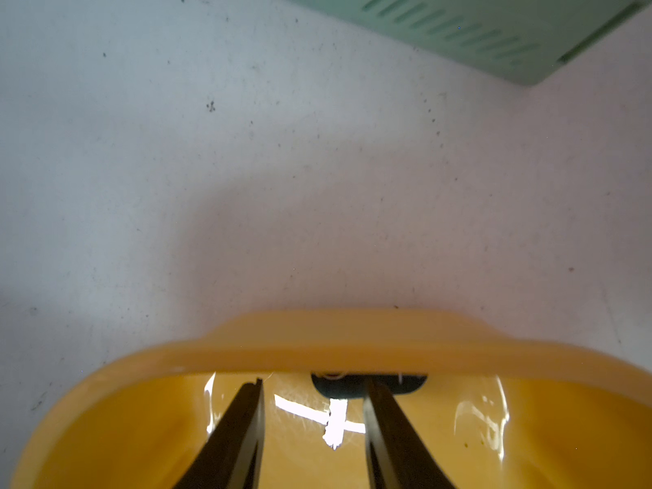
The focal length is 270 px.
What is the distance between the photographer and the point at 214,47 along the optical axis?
112 mm

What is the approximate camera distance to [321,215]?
116mm

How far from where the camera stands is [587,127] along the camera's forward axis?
0.108 metres

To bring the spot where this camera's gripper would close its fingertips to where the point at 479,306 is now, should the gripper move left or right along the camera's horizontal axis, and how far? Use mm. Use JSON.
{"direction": "right", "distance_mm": 66}

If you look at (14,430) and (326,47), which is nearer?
(326,47)

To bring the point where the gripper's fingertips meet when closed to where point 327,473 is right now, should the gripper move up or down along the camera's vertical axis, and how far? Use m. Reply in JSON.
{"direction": "down", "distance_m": 0.046}

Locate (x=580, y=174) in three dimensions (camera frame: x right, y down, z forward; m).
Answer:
(0.099, -0.026, 0.109)

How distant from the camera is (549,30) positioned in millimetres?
85

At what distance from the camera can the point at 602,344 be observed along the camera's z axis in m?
0.114

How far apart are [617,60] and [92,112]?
212 mm

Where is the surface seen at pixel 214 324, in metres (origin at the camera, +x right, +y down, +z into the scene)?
(-0.050, 0.034, 0.122)

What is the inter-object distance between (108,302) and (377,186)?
0.131 meters

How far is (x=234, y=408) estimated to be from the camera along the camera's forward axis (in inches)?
3.10

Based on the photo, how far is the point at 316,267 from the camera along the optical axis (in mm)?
118

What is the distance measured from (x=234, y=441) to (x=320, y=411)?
0.063 metres

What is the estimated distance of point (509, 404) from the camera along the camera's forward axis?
0.114 metres

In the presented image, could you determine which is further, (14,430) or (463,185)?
(14,430)

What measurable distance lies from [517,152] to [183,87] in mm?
139

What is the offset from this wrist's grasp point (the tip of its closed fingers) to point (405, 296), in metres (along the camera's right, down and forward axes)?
(0.035, -0.030, 0.022)

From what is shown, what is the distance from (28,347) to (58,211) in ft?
0.214

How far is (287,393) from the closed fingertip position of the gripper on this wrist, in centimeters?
3.3

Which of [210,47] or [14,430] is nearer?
[210,47]

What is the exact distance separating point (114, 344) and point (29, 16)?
141 mm

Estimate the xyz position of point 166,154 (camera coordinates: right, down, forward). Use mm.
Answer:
(-69, -36, 117)

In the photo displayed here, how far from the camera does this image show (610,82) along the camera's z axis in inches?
4.18
